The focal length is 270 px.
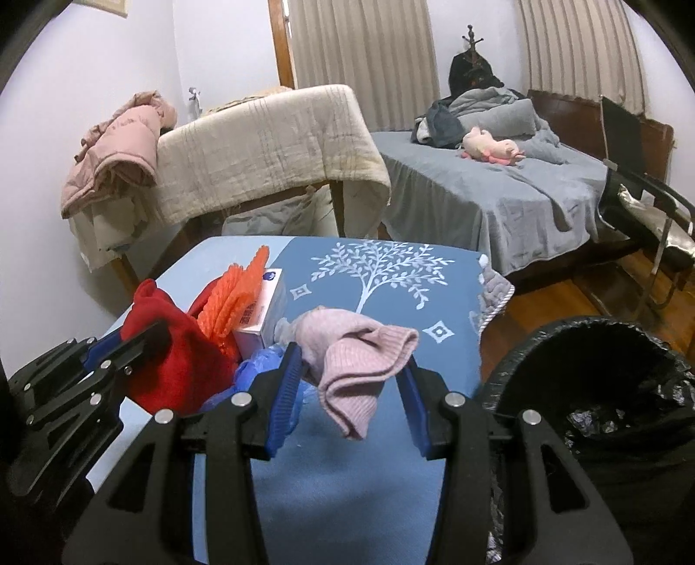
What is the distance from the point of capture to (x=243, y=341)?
0.811 ft

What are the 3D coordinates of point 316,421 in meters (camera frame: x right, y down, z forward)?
(-0.029, 0.121, 0.214)

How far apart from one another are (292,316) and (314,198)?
1866mm

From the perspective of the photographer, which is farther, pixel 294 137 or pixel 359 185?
pixel 359 185

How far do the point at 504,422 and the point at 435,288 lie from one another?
0.896 ft

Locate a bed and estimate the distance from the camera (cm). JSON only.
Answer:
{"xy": [500, 204], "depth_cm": 69.4}

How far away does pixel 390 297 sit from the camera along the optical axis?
0.332 meters

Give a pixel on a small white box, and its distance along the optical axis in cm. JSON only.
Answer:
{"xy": [265, 313], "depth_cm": 25.8}

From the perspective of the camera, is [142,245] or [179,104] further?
[179,104]

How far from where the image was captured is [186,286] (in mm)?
423

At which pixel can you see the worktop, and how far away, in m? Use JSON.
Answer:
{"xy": [348, 478], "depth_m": 0.170}

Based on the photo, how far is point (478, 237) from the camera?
70.9 centimetres

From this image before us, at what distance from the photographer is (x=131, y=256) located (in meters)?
1.133

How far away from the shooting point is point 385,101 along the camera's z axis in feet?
7.143

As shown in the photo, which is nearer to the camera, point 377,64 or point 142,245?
point 142,245

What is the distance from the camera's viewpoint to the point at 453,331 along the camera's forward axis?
10.70 inches

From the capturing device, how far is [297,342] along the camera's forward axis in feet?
0.405

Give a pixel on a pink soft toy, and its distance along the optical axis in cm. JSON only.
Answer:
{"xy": [491, 148], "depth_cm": 93.5}

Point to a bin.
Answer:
[608,391]

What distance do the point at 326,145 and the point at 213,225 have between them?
1829mm

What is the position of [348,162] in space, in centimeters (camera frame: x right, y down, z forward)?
(-0.1, -31.9, 64.2)

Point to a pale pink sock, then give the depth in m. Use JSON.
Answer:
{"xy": [356, 361], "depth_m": 0.099}

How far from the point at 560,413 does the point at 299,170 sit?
772mm
